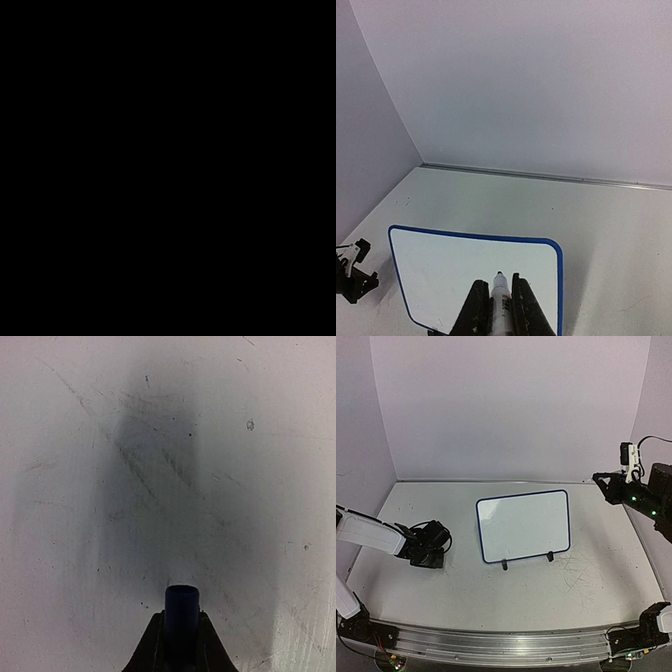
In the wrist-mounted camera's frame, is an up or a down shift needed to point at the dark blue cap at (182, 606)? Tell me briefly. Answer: Up, as the camera sees it.
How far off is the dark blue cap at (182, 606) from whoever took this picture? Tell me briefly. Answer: 7.1 centimetres or so.
